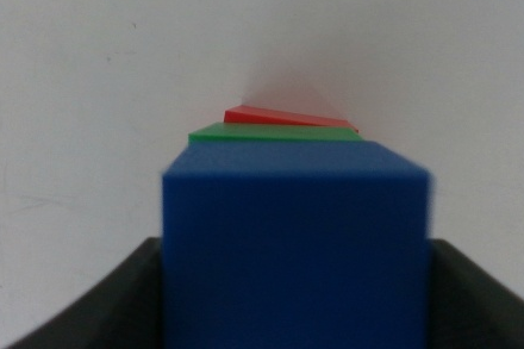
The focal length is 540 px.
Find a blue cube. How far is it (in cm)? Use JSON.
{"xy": [294, 243], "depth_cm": 10.1}
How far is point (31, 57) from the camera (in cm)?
25.0
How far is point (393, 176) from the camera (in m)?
0.101
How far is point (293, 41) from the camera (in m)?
0.245
